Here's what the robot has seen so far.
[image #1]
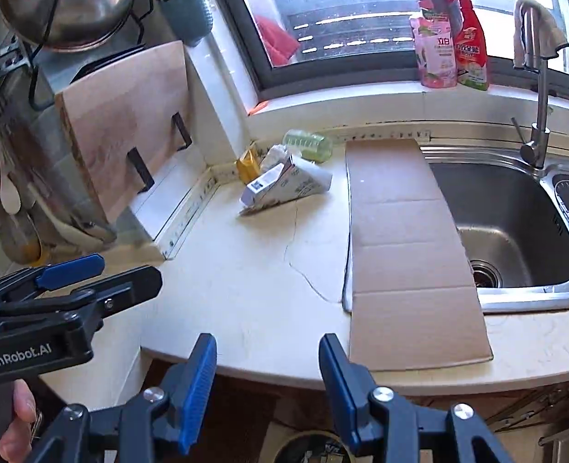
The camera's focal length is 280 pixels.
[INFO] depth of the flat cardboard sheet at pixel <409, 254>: 14.0 inches.
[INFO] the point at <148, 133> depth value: 17.0 inches.
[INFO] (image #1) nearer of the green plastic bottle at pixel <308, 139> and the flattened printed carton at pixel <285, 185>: The flattened printed carton.
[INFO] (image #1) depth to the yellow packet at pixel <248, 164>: 23.8 inches.
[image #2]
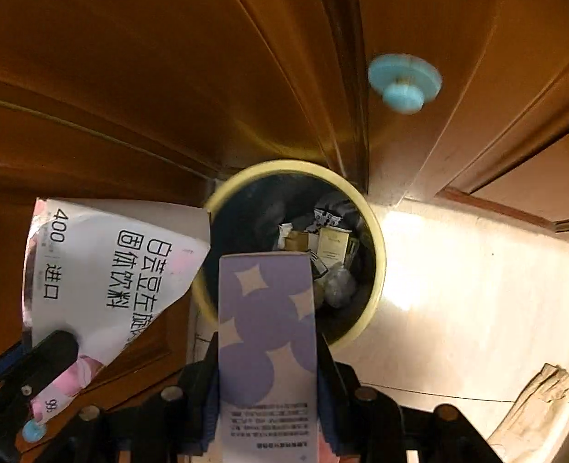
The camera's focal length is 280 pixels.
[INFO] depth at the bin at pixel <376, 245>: 11.6 inches.
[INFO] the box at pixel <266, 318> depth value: 3.8 inches.
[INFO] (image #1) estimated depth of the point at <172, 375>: 3.4 inches.
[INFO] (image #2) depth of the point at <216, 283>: 15.0 inches.
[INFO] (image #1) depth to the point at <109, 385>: 13.0 inches.
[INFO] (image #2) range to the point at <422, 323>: 18.5 inches.
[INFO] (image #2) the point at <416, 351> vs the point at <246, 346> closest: The point at <246, 346>.
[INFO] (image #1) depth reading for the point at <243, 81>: 26.4 inches.
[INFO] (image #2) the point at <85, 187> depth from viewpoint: 11.4 inches.
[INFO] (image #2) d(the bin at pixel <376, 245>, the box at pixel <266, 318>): 8.9 inches.
